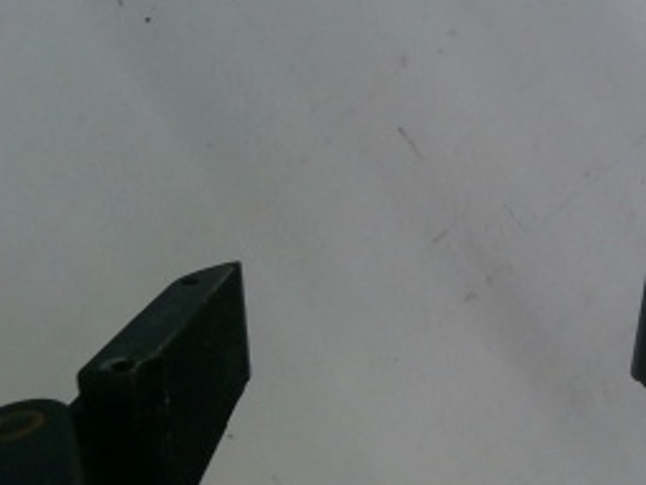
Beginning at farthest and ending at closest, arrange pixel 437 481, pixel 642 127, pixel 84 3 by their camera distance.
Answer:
1. pixel 84 3
2. pixel 437 481
3. pixel 642 127

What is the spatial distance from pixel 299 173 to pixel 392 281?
2.29 inches

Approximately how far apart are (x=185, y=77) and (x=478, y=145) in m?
0.12

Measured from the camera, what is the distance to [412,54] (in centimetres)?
21.6

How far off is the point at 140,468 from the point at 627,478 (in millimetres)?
210

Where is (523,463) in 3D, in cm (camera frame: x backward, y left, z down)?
(-21.5, -8.3, 9.1)

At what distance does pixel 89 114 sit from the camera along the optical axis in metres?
0.24

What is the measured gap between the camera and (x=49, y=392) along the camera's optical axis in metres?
0.26

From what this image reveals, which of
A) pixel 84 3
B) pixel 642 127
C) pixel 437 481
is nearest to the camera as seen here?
pixel 642 127

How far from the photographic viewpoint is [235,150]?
0.763ft

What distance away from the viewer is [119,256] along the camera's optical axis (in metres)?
0.24

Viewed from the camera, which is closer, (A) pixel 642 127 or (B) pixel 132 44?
(A) pixel 642 127

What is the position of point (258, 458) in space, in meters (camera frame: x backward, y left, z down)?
(-0.237, 0.027, 0.093)

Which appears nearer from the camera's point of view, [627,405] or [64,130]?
[627,405]

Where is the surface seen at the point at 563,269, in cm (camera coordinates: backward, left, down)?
(-20.8, -9.6, 1.0)

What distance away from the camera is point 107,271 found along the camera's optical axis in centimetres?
24.7

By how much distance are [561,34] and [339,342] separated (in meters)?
0.15

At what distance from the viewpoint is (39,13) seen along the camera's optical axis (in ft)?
0.81

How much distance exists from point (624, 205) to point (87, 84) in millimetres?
225

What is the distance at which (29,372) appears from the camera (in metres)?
0.26

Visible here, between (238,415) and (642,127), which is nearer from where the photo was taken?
(642,127)

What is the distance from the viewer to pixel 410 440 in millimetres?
224

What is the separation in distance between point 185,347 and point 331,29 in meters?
0.17
